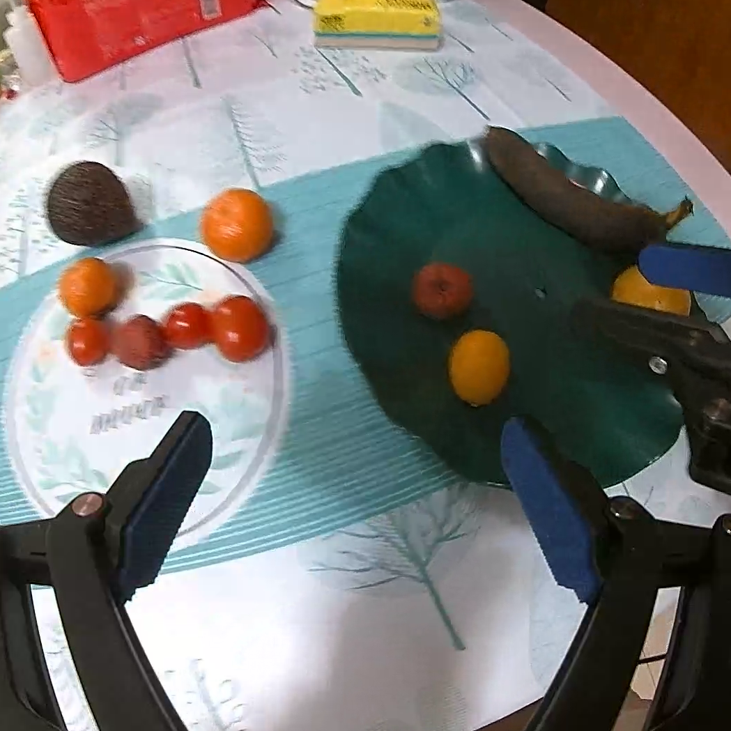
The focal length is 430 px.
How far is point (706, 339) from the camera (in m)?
0.081
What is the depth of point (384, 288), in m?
0.238
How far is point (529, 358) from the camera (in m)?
0.223
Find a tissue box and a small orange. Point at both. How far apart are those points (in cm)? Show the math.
Tissue box: pixel (371, 17), depth ≈ 37.3 cm
Small orange: pixel (235, 224), depth ≈ 23.9 cm
Difference in the image plane ≈ 26.7 cm
Depth difference = 37.3 − 23.9 = 13.4 cm
Straight-line distance = √(difference in the image plane² + depth difference²) = √(26.7² + 13.4²) = 29.9 cm
